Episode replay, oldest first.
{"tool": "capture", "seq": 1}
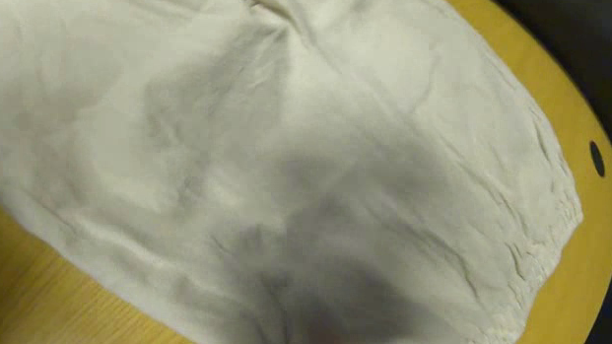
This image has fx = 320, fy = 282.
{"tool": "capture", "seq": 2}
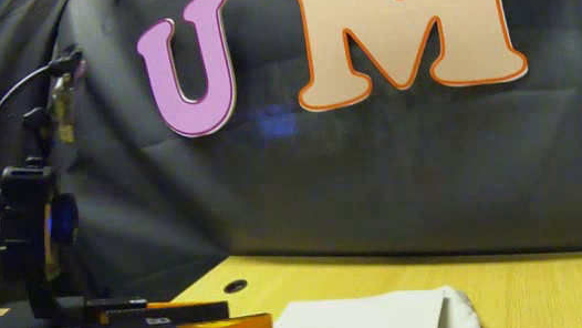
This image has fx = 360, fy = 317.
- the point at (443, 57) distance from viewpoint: 0.432 m.
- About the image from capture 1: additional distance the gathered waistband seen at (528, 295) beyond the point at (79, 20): 0.040 m.
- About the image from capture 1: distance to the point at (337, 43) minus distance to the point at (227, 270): 0.052 m.
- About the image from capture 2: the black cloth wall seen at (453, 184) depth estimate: 0.491 m.
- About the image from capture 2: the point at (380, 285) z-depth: 0.523 m.
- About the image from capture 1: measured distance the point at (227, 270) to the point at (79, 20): 0.190 m.
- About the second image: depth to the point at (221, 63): 0.595 m.
